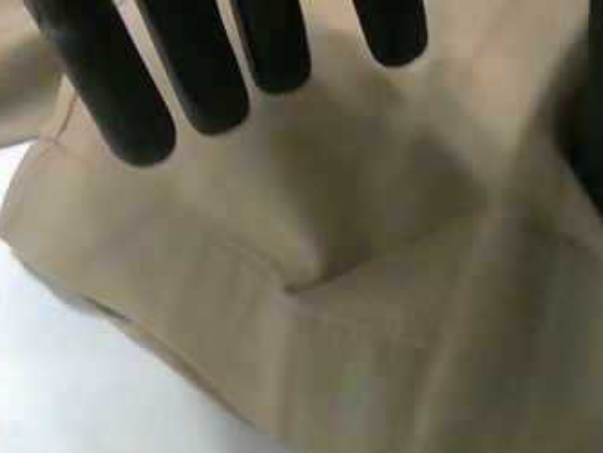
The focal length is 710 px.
the point at <78, 231> depth estimate: 216 millimetres
the point at <67, 310> camera range: 219 millimetres
measured depth of the point at <158, 345>: 195 millimetres
the point at <102, 247> camera distance: 210 millimetres
depth reading for the point at <153, 231>: 202 millimetres
